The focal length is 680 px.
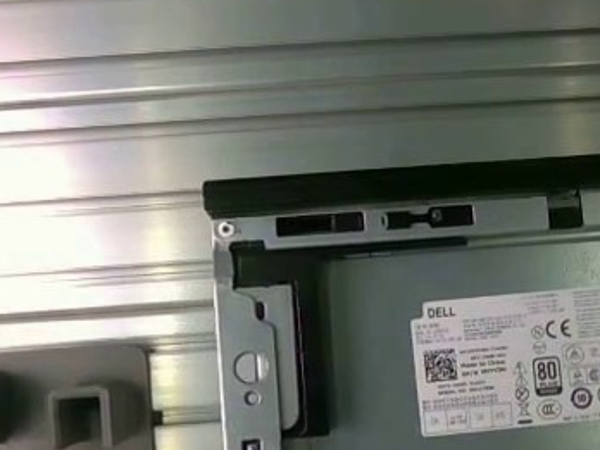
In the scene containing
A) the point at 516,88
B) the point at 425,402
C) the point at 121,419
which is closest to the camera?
the point at 425,402

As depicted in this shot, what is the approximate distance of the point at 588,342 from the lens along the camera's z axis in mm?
213

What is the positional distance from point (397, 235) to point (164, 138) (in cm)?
21.3

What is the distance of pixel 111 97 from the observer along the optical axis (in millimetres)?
391

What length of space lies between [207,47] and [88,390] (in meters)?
0.198

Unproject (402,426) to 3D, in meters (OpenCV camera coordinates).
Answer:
(0.032, 0.064, 0.209)

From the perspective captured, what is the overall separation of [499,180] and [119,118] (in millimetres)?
245

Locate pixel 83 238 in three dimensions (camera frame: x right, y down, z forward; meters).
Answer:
(-0.119, 0.008, 0.380)

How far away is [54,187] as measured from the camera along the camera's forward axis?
384 mm

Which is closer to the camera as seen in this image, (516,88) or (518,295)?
(518,295)

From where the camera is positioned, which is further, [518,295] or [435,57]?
[435,57]

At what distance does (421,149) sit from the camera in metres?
0.385

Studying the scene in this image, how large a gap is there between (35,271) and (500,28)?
0.965 ft

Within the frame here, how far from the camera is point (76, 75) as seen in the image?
39.3 centimetres

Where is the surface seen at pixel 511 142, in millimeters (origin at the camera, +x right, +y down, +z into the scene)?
(119, -46, 385)

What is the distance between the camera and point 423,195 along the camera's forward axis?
20.9cm

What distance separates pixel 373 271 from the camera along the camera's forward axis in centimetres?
21.6

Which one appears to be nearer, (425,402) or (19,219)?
(425,402)

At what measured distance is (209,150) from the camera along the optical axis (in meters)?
0.386

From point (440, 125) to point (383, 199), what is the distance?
192mm

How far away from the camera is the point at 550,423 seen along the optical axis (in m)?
0.209

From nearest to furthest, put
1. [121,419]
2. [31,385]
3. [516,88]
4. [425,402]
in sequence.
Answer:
[425,402] → [121,419] → [31,385] → [516,88]

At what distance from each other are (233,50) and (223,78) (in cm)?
1.7
